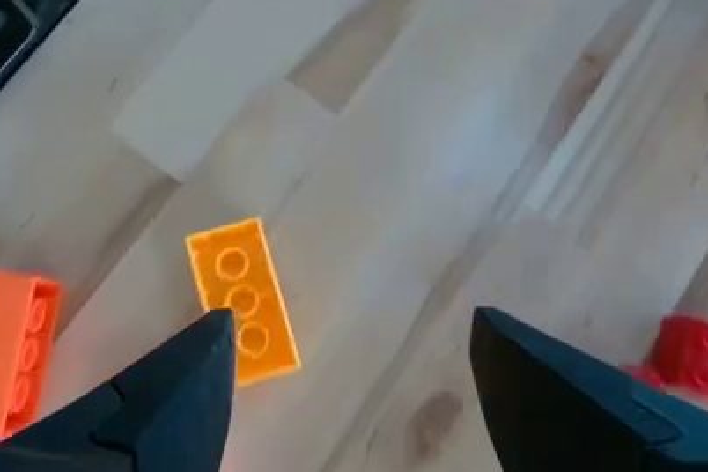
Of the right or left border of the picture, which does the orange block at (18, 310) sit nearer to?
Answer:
left
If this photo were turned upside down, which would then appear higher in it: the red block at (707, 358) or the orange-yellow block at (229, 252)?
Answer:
the red block
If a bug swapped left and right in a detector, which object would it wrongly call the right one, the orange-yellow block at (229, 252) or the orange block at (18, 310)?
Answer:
the orange block
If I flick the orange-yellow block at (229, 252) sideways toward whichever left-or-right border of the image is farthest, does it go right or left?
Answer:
right
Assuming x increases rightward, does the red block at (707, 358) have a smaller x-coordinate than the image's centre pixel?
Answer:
no
